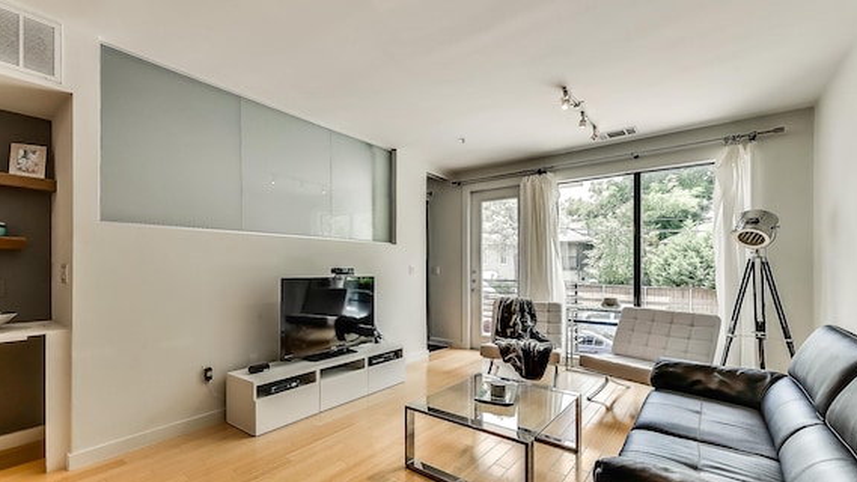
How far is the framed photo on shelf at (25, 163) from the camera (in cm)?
252.3
